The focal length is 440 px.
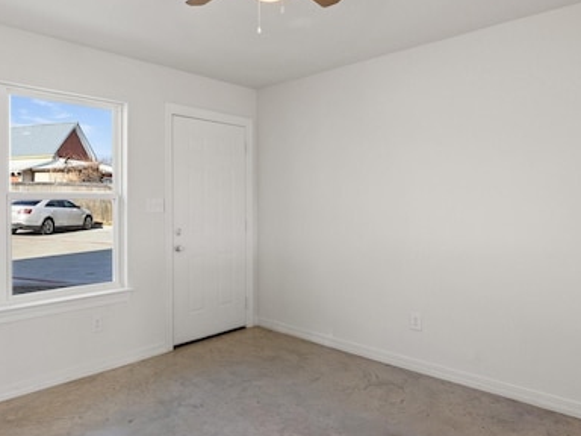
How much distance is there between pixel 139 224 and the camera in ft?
11.8

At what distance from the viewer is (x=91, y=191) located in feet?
11.0

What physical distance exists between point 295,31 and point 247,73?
3.38 feet

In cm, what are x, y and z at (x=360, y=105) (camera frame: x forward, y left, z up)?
(390, -57, 96)

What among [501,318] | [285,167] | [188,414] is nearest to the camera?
[188,414]

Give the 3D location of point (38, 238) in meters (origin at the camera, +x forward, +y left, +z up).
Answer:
(3.05, 1.86, -0.15)

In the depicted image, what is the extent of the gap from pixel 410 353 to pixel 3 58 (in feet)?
12.1

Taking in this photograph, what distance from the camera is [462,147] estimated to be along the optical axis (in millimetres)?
3418

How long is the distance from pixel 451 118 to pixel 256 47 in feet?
5.04

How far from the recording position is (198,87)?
159 inches

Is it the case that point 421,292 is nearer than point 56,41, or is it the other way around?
point 56,41

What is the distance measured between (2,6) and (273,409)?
3023mm

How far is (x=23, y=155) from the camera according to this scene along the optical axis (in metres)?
2.93

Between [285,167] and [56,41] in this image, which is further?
[285,167]

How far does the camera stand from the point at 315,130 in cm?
420

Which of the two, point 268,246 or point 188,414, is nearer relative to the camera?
point 188,414

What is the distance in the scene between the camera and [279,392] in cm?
313

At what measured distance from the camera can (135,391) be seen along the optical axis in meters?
3.00

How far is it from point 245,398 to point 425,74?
2705mm

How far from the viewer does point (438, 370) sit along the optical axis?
3561mm

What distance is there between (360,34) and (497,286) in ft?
6.52

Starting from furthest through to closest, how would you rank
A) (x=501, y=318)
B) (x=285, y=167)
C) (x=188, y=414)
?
(x=285, y=167) → (x=501, y=318) → (x=188, y=414)

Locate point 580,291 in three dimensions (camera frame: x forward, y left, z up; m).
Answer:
(3.02, -1.73, -0.44)
